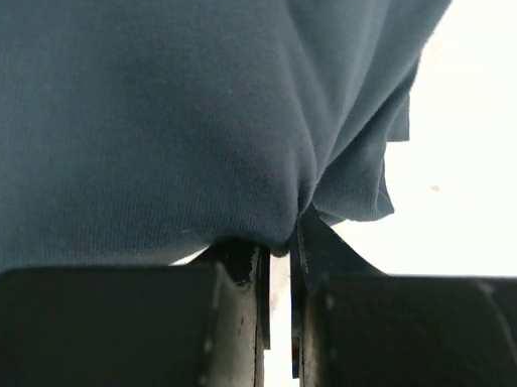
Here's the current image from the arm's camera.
Does the hand's line of travel pass the cloth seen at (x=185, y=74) at a distance of 1 in or less? Yes or no? Answer: no
Tell me the distance between the camera and the cloth. Answer: 4.3 in
